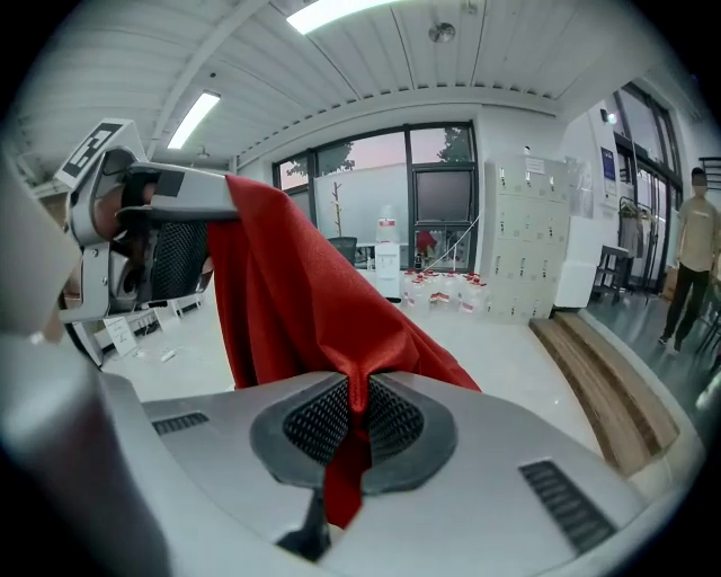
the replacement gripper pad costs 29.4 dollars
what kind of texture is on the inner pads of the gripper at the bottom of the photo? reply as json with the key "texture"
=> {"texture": "bumpy grid"}
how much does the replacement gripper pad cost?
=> the replacement gripper pad costs 29.4 dollars.
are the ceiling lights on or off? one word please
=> on
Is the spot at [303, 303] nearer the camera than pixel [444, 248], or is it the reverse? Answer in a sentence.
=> The spot at [303, 303] is closest.
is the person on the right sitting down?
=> no, the person on the right is standing.
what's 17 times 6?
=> 17 times 6 is 102.
